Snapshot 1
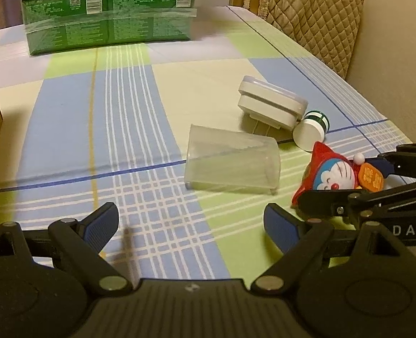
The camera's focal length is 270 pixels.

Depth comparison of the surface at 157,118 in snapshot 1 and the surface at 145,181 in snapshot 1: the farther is the surface at 157,118 in snapshot 1.
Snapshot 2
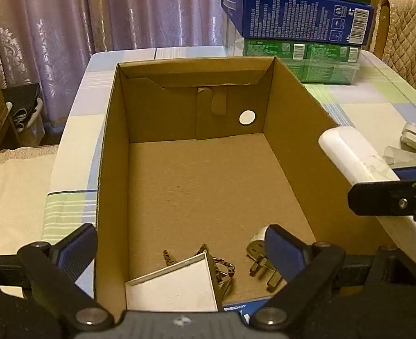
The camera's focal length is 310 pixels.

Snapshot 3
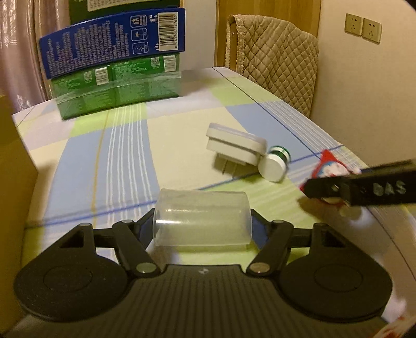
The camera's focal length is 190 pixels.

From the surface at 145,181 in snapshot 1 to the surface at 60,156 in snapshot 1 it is eight centimetres.
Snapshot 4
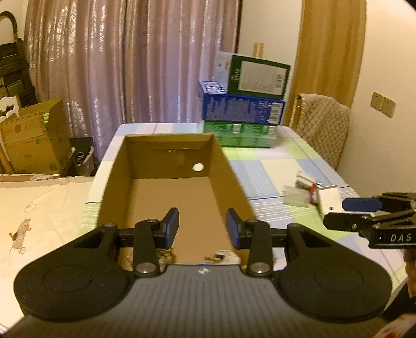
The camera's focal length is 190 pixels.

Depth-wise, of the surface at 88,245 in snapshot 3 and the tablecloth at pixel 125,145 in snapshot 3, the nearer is the surface at 88,245 in snapshot 3.
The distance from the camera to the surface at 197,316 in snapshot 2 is six centimetres.
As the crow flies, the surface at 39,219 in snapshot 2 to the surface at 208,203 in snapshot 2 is forty-nine centimetres.
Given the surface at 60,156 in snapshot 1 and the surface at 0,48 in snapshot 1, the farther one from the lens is the surface at 0,48 in snapshot 1.
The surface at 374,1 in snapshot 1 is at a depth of sixty-three centimetres.
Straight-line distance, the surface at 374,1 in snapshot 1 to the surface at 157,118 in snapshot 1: eighty-seven centimetres.
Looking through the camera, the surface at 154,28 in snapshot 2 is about one hundred forty-three centimetres away.
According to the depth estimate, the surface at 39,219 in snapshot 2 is sixty-four centimetres from the camera.
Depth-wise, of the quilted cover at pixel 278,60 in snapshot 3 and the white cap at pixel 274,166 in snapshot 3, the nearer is the white cap.
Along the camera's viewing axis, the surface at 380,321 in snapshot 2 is five centimetres out.
